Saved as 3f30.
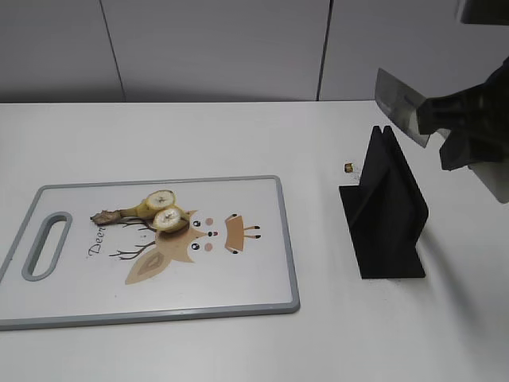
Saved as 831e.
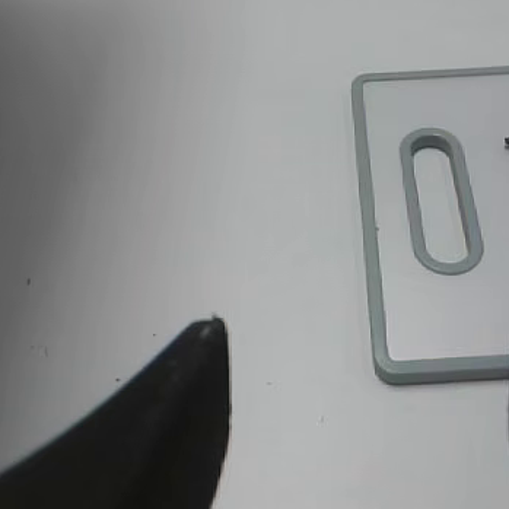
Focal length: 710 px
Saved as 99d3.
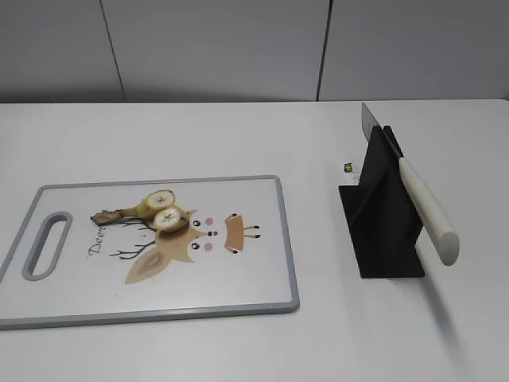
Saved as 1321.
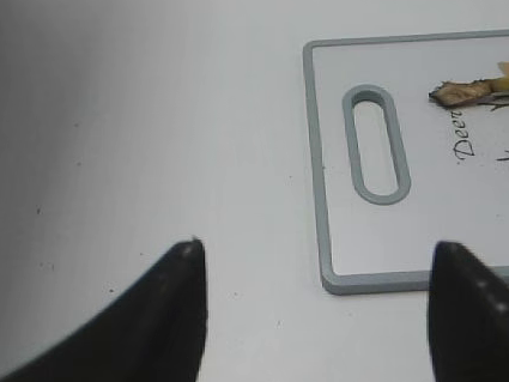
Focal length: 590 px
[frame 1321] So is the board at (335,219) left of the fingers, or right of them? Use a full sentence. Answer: The lateral correction needed for the board at (335,219) is to the right.
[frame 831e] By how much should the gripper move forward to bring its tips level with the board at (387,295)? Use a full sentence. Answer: Ignoring sideways offset, the board at (387,295) is ahead of the fingertips along the gripper's pointing direction by 24.3 centimeters.
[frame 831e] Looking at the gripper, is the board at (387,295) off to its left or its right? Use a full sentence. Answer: The side of the gripper that the board at (387,295) is on is the right.
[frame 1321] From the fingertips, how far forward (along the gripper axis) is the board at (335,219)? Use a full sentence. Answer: Looking down the gripper's axis, the fingertips are behind the board at (335,219) by 24.4 centimeters.
